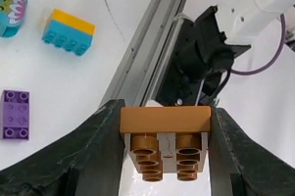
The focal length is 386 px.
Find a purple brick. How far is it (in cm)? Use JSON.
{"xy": [15, 114], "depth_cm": 46.7}
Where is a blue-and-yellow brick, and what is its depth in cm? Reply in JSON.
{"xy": [69, 31], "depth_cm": 54.5}
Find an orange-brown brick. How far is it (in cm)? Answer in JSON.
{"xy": [165, 121], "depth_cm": 13.3}
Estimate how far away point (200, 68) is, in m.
0.632
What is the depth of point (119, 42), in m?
0.633
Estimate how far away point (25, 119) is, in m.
0.471
